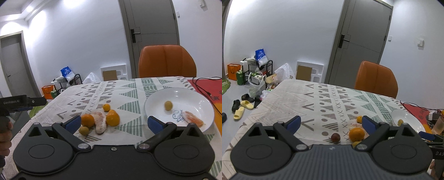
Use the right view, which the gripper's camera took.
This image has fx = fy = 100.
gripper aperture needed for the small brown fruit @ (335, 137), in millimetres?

24 millimetres

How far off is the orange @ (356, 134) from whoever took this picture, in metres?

0.251 metres

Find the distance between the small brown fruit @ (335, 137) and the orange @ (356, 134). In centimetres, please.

5.7 centimetres

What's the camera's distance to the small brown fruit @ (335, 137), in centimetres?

24.4 centimetres

